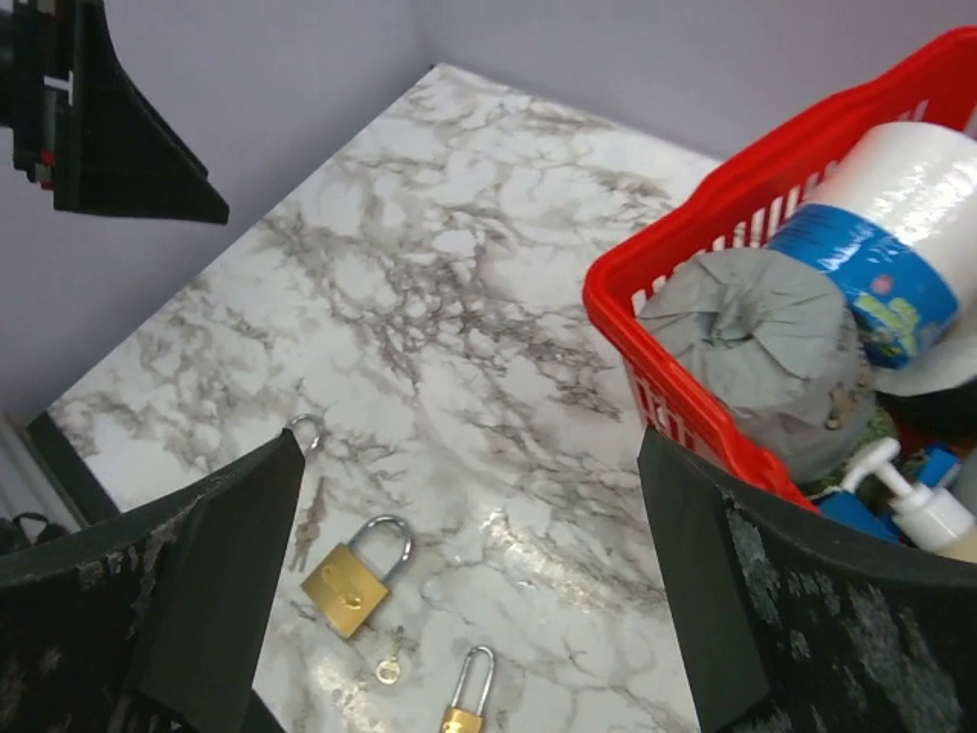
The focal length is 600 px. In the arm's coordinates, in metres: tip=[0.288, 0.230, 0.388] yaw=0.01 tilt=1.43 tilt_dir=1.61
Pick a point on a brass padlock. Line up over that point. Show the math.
Brass padlock: at (347, 591)
Where the gripper would land: (582, 647)
Offset right in the picture ≈ -0.192 m
Offset up in the picture ≈ 0.047 m
Picture right, in the arm's axes = (cos(yaw), sin(yaw)) = (cos(0.01), sin(0.01)) = (1.000, 0.010)
Picture up, in the arm's axes = (-sin(yaw), cos(yaw)) = (-0.010, 1.000)
Move = offset right × picture right + offset up × picture up = -0.192 × (1.000, 0.010) + 0.047 × (-0.010, 1.000) = (-0.192, 0.045) m
Goal = tip + move = (0.288, 0.230) + (-0.192, 0.045) = (0.096, 0.275) m
Length of the move = √((-0.192)² + 0.045²) = 0.197 m
Already lined up (within 0.02 m)? 0.197 ≥ 0.02, so no
